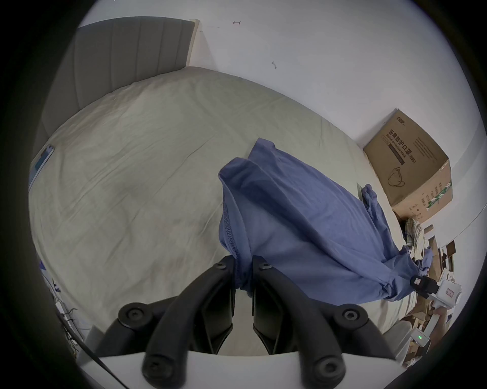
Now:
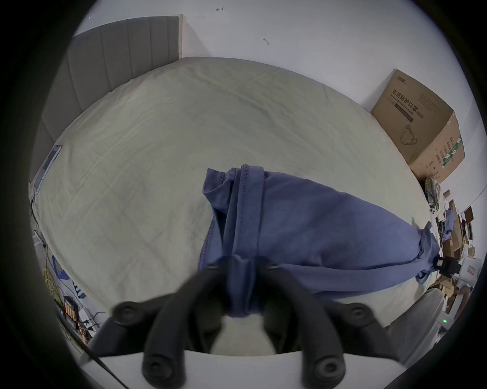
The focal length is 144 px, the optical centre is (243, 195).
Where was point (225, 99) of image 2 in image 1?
[217, 137]
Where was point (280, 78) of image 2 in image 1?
[278, 110]
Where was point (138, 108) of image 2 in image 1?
[130, 130]
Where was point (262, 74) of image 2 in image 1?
[262, 103]
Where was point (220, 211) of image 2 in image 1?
moved
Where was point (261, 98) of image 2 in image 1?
[253, 138]
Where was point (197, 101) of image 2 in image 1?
[189, 136]
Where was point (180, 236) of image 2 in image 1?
[160, 284]
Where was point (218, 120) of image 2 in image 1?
[204, 166]
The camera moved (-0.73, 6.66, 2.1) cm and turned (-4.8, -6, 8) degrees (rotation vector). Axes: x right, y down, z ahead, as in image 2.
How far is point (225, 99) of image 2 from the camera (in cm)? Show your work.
In image 1: (217, 137)
Lens distortion: too large to triangulate
Depth by eye ≈ 27.4 cm
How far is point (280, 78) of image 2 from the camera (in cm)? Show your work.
In image 1: (278, 110)
Lens distortion: too large to triangulate
Depth by eye ≈ 46.9 cm
